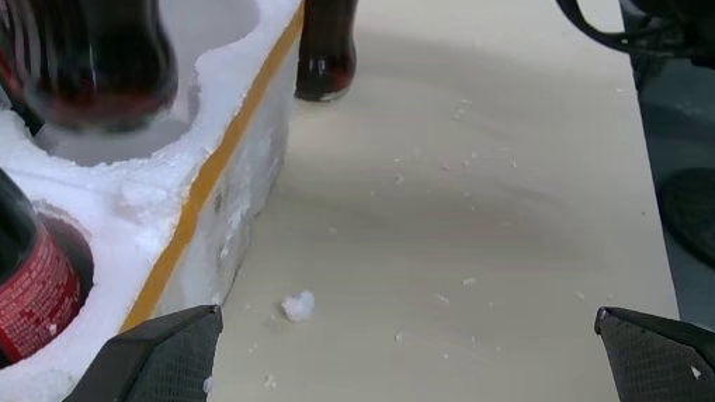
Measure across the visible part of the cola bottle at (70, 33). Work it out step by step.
True size ≈ 4.9 cm
Endpoints: (13, 42), (159, 20)
Size in pixels = √((159 - 13)² + (42 - 20)²) = 148 px
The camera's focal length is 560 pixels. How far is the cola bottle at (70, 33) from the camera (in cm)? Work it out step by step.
Distance = focal length · true size / size in pixels = 560 · 4.9 / 148 = 18.5 cm
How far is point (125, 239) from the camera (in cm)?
17.7
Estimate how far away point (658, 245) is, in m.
0.33
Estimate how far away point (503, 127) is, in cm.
38.1
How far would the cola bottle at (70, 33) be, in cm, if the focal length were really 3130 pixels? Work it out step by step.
Distance = focal length · true size / size in pixels = 3130 · 4.9 / 148 = 103.6 cm
